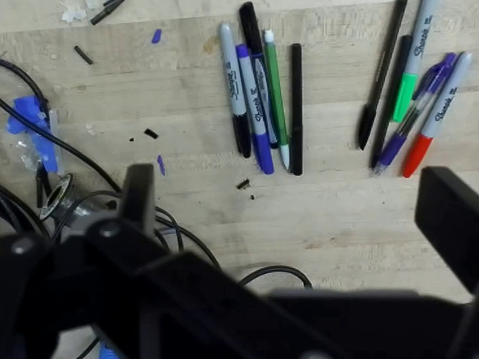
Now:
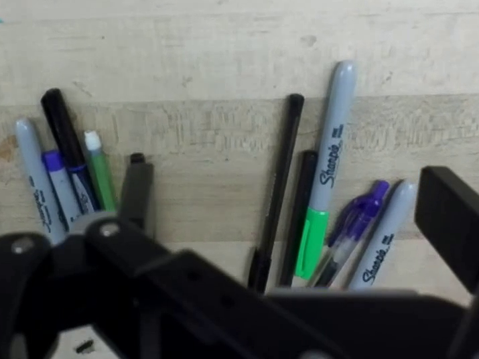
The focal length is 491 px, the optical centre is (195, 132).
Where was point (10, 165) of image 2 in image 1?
[210, 57]
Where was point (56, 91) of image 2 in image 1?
[249, 3]
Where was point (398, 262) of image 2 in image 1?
[456, 110]
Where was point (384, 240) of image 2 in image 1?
[451, 91]
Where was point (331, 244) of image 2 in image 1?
[415, 98]
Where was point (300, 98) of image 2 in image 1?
[405, 0]
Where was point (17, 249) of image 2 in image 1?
on the gripper
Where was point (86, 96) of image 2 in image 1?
[266, 6]
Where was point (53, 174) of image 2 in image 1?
[242, 60]
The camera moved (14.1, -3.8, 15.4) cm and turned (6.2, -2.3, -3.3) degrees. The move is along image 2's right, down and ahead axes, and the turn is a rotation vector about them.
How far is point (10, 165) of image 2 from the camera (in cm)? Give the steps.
In image 1: (210, 57)
Lens distortion: small
With the camera's turn undone = (210, 57) rotated by (-6.2, 2.3, 3.3) degrees = (232, 112)
Disparity in x = 232 - 10 = 222 px
Pixels from centre = 232 - 195 = 37 px
Depth = (focal length * move right - pixels from centre * move ahead) / disparity = (491 * 14.1 - 37 * 15.4) / 222 = (6923.1 - 569.8) / 222 = 6353.3 / 222 = 28.6 cm
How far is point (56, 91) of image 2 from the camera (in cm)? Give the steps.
In image 1: (249, 3)
Lens distortion: small
With the camera's turn undone = (249, 3) rotated by (-6.2, 2.3, 3.3) degrees = (273, 62)
Disparity in x = 273 - 56 = 217 px
Pixels from centre = 273 - 195 = 78 px
Depth = (focal length * move right - pixels from centre * move ahead) / disparity = (491 * 14.1 - 78 * 15.4) / 217 = (6923.1 - 1201.2) / 217 = 5721.9 / 217 = 26.4 cm
